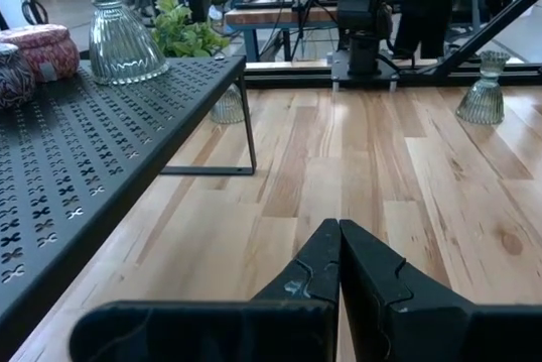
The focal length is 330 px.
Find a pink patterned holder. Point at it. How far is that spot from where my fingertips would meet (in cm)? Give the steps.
Where the fingertips would meet: at (340, 242), depth ≈ 11.0 cm
Pink patterned holder: at (43, 41), depth ≈ 28.0 cm
Ahead = object depth − fingertip depth = 28.0 − 11.0 = 17.0 cm
Right of the fingertips ≈ -24.1 cm
Down from the fingertips ≈ -14.3 cm
Total distance = √(ahead² + right² + down²) = √(17.0² + (-24.1)² + (-14.3)²) = 32.8 cm
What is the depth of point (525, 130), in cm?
46.9
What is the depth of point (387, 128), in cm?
49.5
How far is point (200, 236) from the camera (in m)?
0.322
